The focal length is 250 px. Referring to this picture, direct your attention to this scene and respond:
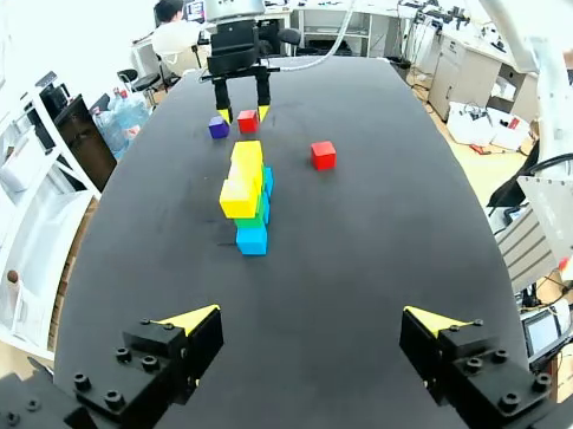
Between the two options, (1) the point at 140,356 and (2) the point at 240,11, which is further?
(2) the point at 240,11

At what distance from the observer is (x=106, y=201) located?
1.267 feet

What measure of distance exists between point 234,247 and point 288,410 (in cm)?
20.4

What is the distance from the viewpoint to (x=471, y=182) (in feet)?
4.32

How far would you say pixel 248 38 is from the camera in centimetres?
30.4

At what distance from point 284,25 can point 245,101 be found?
6.713ft

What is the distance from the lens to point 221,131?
0.44 meters

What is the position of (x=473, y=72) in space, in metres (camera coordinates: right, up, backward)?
(1.388, 1.114, -1.268)

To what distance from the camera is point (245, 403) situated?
0.651 ft

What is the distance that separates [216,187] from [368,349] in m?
0.30

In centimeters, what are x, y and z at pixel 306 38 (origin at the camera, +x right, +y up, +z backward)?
(17.3, 196.5, -226.8)

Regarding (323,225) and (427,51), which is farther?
(427,51)

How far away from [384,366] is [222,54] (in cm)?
43.7

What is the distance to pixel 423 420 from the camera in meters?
0.16

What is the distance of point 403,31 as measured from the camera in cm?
190.3

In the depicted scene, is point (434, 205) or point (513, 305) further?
point (434, 205)

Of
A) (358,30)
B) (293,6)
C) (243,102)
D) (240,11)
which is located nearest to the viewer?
(240,11)

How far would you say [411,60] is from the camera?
2.02 meters

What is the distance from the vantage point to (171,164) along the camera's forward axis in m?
0.42

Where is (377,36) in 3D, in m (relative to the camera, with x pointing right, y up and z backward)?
(0.973, 2.050, -2.159)

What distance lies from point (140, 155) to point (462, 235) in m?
0.60

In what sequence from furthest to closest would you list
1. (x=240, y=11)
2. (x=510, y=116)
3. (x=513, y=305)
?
(x=510, y=116) → (x=240, y=11) → (x=513, y=305)

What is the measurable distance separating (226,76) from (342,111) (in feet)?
0.80
